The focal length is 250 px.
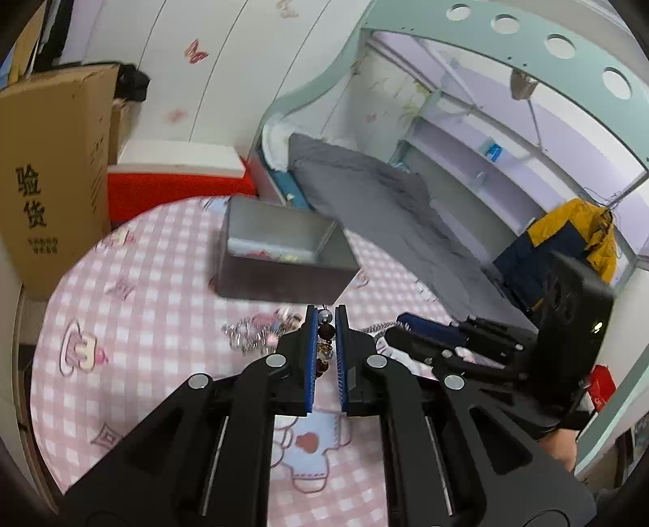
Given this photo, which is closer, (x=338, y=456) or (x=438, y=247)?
(x=338, y=456)

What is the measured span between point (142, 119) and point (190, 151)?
341 millimetres

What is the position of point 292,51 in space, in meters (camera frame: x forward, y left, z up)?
(1.007, 0.176, 1.041)

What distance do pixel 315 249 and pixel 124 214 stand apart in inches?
40.60

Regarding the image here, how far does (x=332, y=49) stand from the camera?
1.076 m

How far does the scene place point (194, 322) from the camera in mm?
203

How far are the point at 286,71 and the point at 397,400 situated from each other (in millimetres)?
1455

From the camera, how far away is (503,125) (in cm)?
123.5

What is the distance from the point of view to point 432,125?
1.636 m

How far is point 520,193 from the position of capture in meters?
1.170

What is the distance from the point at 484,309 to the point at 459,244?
1.715ft

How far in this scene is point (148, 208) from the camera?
91.1 cm

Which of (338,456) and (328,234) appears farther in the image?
(328,234)

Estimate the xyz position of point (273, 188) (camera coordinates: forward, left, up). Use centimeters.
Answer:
(112.2, 24.1, 28.3)

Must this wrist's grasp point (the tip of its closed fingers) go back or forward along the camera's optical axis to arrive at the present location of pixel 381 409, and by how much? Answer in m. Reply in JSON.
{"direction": "back", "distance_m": 0.065}

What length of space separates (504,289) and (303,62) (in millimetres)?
1704

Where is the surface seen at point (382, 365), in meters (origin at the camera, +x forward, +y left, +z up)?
(0.076, -0.019, -0.038)

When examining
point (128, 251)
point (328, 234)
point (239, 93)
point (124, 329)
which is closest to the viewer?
point (124, 329)

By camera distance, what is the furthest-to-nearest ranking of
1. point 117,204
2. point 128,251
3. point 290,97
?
point 290,97
point 117,204
point 128,251

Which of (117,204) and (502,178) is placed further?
(502,178)

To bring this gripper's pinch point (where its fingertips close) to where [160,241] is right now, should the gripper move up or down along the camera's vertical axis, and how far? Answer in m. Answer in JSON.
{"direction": "up", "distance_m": 0.044}

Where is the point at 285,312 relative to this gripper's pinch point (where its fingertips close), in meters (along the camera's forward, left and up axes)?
(0.129, 0.043, -0.032)

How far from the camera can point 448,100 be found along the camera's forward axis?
5.039 feet

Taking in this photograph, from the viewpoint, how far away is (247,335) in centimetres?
22.1

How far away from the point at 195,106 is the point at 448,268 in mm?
1450

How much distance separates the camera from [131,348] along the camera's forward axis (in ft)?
0.495

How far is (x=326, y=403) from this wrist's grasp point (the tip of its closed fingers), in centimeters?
12.9
